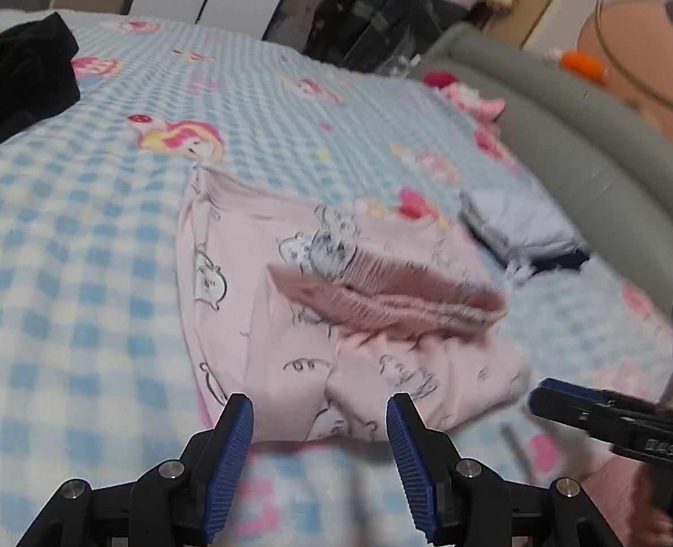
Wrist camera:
Input: Give me the range from the camera to the spot at (477, 168). Use inches.
Output: 26.9 inches.
Input: Give me the range from the camera to the spot at (480, 136). Use inches.
Output: 31.9 inches.
Input: Give me the range from the camera to the spot at (349, 456). Use inches.
Output: 5.5 inches.
Input: Give me the range from the camera to the spot at (232, 56). Use inches.
Output: 29.4 inches.
Input: Give me the range from the camera to the spot at (172, 96). Use inches.
Output: 15.8 inches.
Input: Give me the range from the camera to the spot at (173, 307). Use inches.
Output: 6.5 inches.
